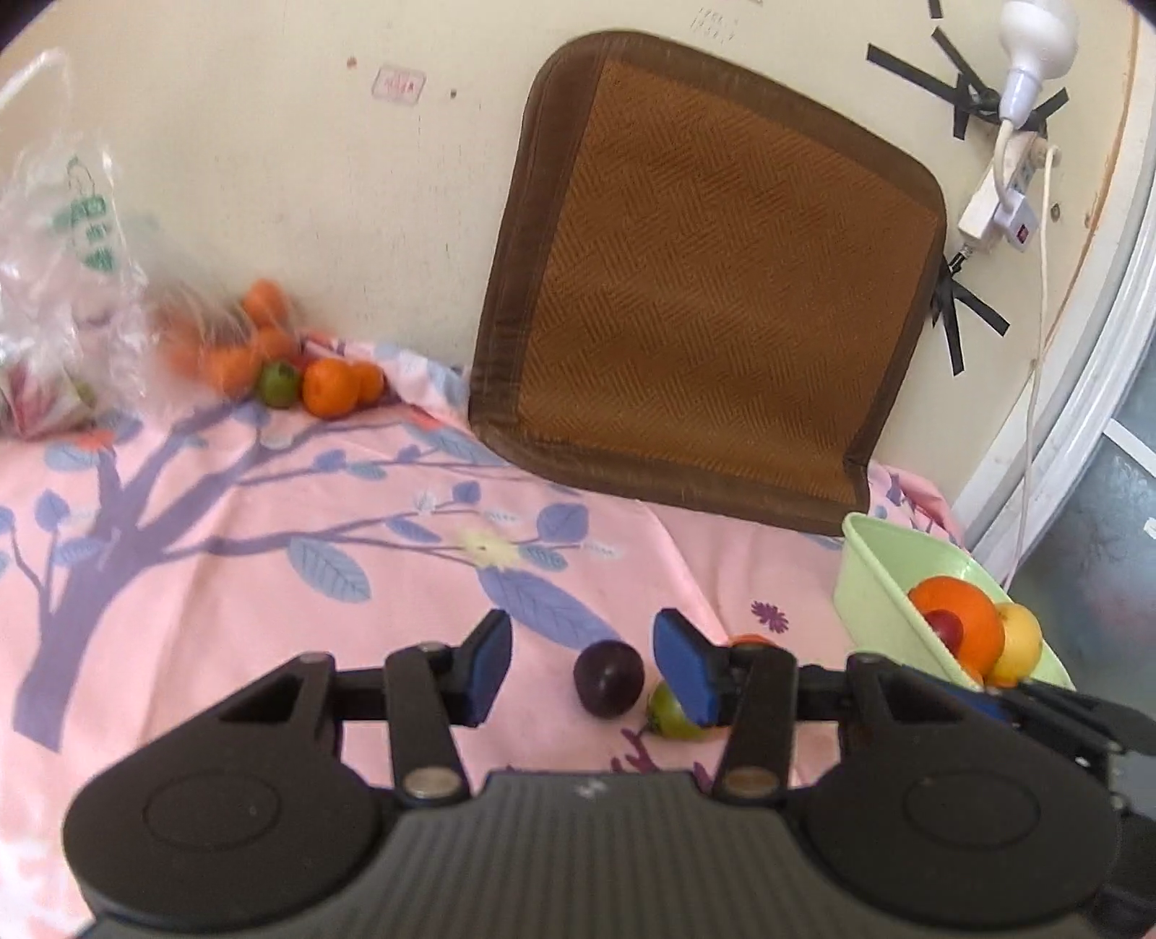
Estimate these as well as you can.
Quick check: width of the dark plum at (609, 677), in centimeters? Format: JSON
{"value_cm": 2.7}
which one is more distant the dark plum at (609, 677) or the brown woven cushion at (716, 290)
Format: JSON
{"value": "brown woven cushion"}
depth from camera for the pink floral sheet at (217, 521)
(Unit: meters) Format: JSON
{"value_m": 0.194}
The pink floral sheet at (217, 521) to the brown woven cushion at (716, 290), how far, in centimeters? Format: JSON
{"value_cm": 35.9}
